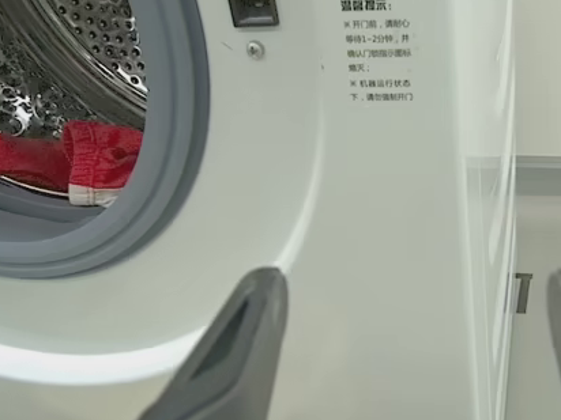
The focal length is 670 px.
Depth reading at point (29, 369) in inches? 18.8 in.
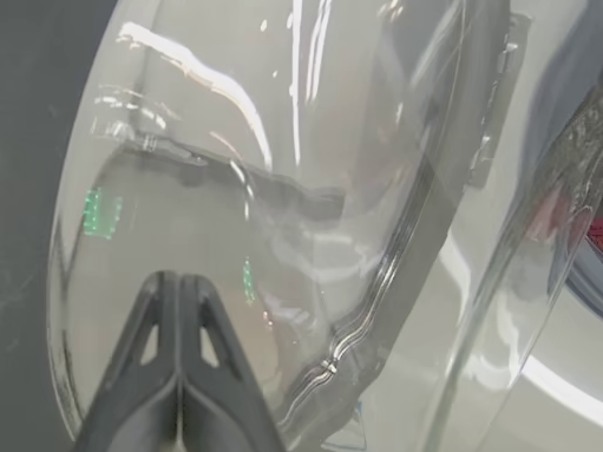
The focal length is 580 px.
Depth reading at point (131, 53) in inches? 4.8 in.
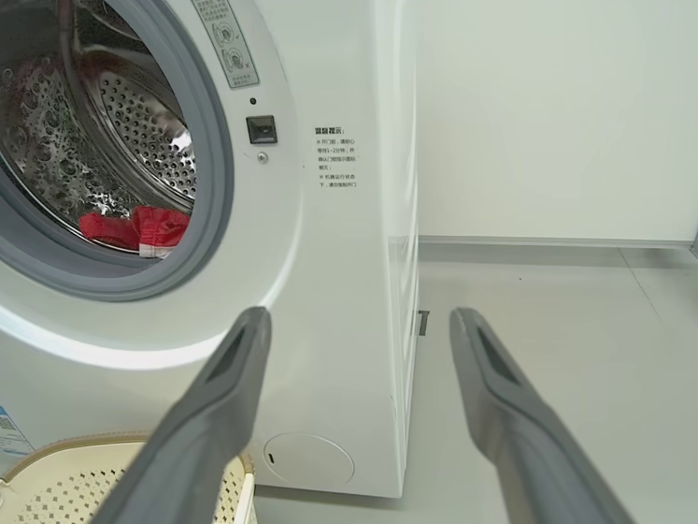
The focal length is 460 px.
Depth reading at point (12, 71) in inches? 22.7 in.
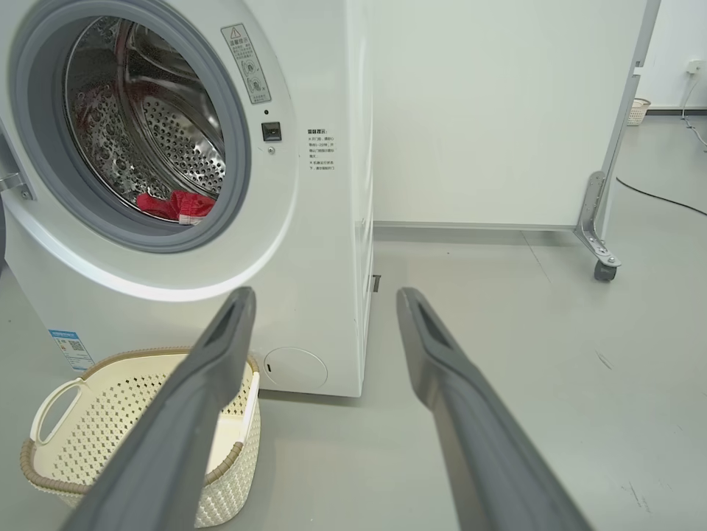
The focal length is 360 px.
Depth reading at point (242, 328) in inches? 3.5 in.
